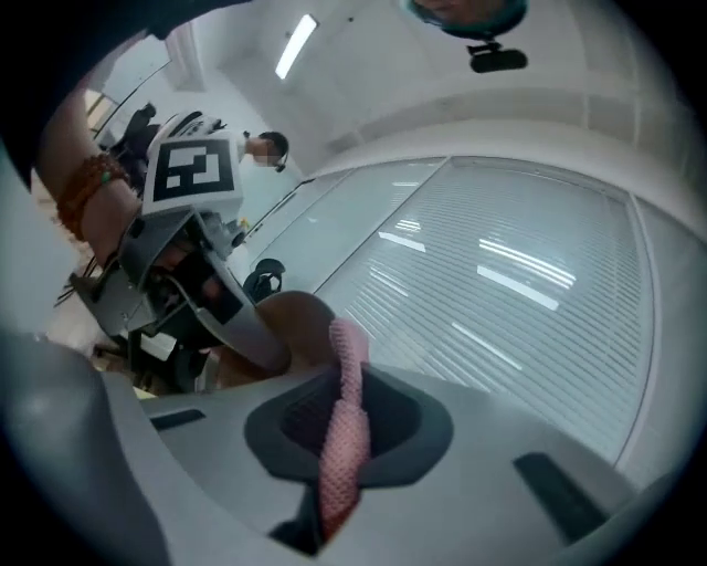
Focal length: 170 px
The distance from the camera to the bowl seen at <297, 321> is 12.5 centimetres.
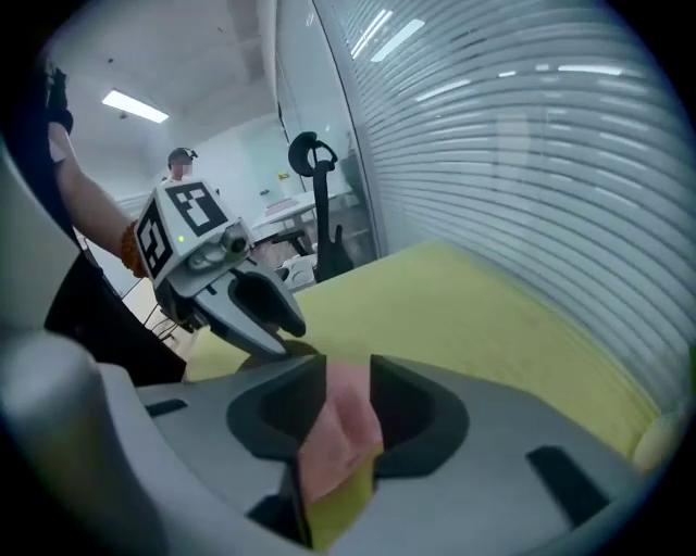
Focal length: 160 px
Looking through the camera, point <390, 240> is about 66.2 centimetres away.
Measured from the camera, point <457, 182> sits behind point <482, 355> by 12.2 centimetres.
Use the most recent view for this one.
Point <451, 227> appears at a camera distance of 33.1 centimetres.
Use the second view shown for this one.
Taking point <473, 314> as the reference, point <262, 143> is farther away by 231.3 centimetres.
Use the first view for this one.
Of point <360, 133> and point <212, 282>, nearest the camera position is point <212, 282>.
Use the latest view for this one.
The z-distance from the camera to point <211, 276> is 12.4 centimetres.
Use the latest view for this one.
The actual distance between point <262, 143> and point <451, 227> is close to 384.3 centimetres.
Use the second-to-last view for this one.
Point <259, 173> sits 268.6 centimetres from the camera.
